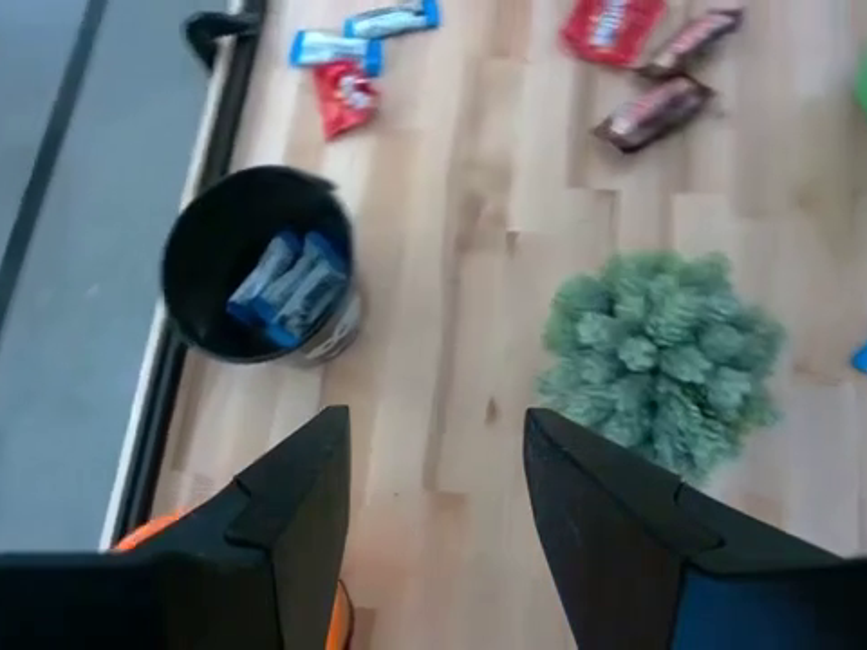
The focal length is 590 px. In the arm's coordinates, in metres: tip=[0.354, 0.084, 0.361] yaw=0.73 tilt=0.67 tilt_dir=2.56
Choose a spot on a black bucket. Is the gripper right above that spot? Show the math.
Black bucket: pixel (270, 199)
Going straight down, the gripper lands at: (496, 490)
Error right in the image ≈ -0.162 m
Error up in the image ≈ 0.220 m
Image right, in the arm's axes = (cos(yaw), sin(yaw)) = (cos(0.73), sin(0.73)) = (0.745, 0.667)
Image up, in the arm's axes = (-sin(yaw), cos(yaw)) = (-0.667, 0.745)
Move = error right × image right + error up × image up = -0.162 × (0.745, 0.667) + 0.220 × (-0.667, 0.745) = (-0.267, 0.056) m
Target = tip + move = (0.354, 0.084) + (-0.267, 0.056) = (0.087, 0.140) m
Distance to move = √((-0.267)² + 0.056²) = 0.273 m
Lined up (within 0.02 m)? 0.273 ≥ 0.02, so no
